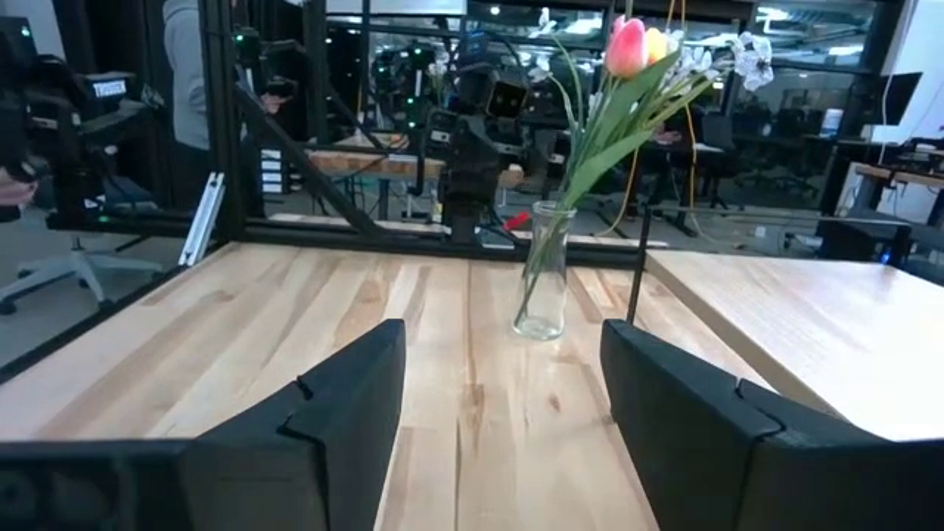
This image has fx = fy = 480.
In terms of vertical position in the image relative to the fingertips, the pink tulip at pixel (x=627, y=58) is further up.
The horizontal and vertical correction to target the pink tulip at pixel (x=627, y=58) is 4.5 in to the right and 2.9 in up.
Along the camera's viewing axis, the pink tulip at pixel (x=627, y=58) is 15.1 in out.
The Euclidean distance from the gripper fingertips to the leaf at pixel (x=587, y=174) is 14.8 in.
